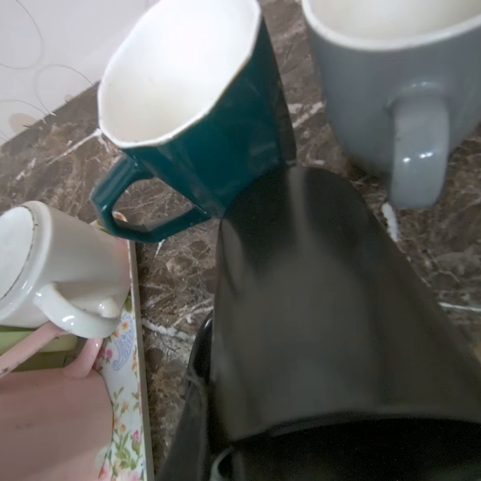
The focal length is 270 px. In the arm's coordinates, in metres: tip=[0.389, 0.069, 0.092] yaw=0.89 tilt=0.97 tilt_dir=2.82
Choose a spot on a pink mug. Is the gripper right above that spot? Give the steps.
Pink mug: pixel (32, 431)
Going straight down, the gripper lands at: (281, 382)
Offset right in the picture: about -0.134 m
Offset up in the picture: about -0.026 m
Picture right, in the arm's axes = (cos(yaw), sin(yaw)) = (cos(0.89), sin(0.89)) = (0.629, 0.777)
Picture up, in the arm's axes = (-sin(yaw), cos(yaw)) = (-0.777, 0.629)
Move = offset right * picture right + offset up * picture up = -0.134 * (0.629, 0.777) + (-0.026) * (-0.777, 0.629) = (-0.064, -0.120) m
Goal = tip + move = (0.389, 0.069) + (-0.064, -0.120) = (0.325, -0.051) m
Distance to move = sqrt((-0.064)^2 + (-0.120)^2) = 0.136 m
Lined up (within 0.02 m)? 0.136 >= 0.02, so no
